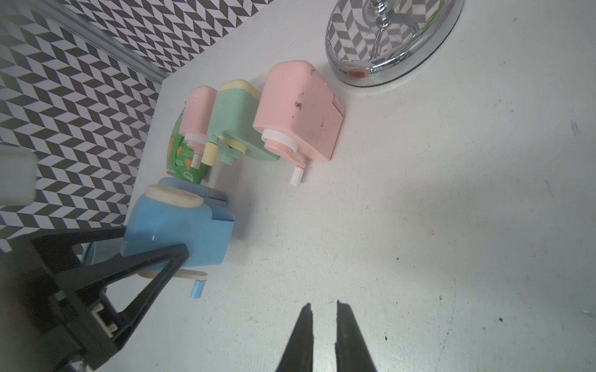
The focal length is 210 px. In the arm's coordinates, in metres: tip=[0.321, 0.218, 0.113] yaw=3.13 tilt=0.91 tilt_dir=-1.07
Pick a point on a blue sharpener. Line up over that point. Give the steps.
Blue sharpener: at (180, 225)
Spot straight below the gripper: (377, 287)
Gap right in the image ≈ -0.165 m
Gap up in the image ≈ 0.049 m
Image right, in the arm's axes = (cos(yaw), sin(yaw)) = (cos(3.13), sin(3.13)) = (-1.000, 0.012)
Image up, in the arm's axes = (-sin(yaw), cos(yaw)) = (-0.012, -1.000)
Move = gap right × image right + gap up × image up = -0.165 × (-1.000, 0.012) + 0.049 × (-0.012, -1.000) = (0.164, -0.051) m
New position = tip + move = (0.321, 0.218) + (0.164, -0.051) = (0.485, 0.167) m
Length of the move = √(0.164² + (-0.051)²) = 0.172 m
Lined up to begin with (within 0.02 m)? 0.172 ≥ 0.02, so no
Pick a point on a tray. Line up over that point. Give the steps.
Tray: at (218, 210)
Spot straight below the gripper: (377, 287)
Gap right in the image ≈ -0.162 m
Gap up in the image ≈ 0.070 m
Image right, in the arm's axes = (cos(yaw), sin(yaw)) = (cos(3.13), sin(3.13)) = (-1.000, 0.012)
Image up, in the arm's axes = (-sin(yaw), cos(yaw)) = (-0.012, -1.000)
Move = gap right × image right + gap up × image up = -0.162 × (-1.000, 0.012) + 0.070 × (-0.012, -1.000) = (0.161, -0.072) m
New position = tip + move = (0.321, 0.218) + (0.161, -0.072) = (0.482, 0.146) m
Length of the move = √(0.161² + (-0.072)²) = 0.176 m
Lined up to begin with (within 0.02 m)? 0.176 ≥ 0.02, so no
